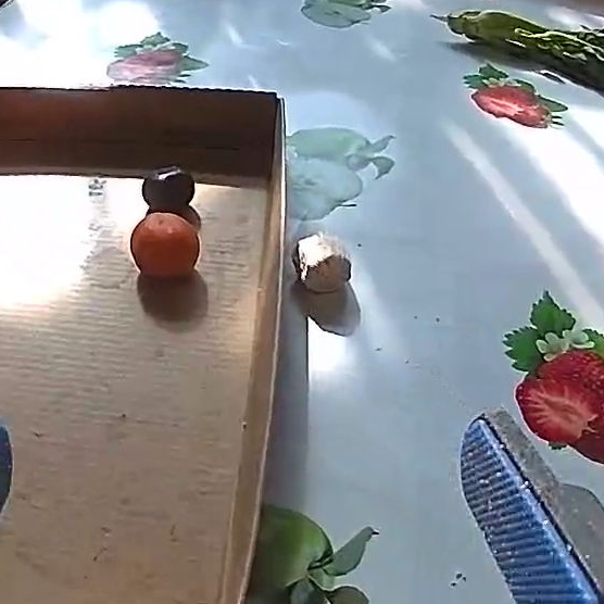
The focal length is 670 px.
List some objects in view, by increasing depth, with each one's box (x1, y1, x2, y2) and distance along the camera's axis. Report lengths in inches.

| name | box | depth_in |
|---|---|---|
| white mushroom | [293, 234, 352, 293] | 11.8 |
| orange fruit | [130, 212, 201, 278] | 11.8 |

